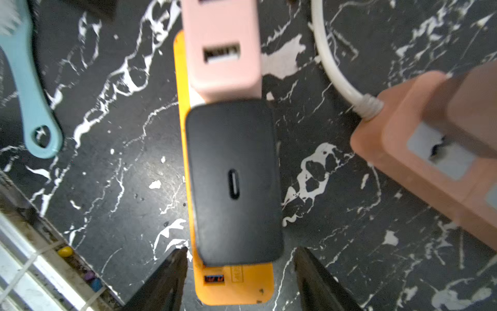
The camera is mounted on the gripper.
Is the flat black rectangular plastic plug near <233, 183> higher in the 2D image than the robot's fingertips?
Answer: yes
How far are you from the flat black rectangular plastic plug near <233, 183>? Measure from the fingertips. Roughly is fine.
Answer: 6 centimetres
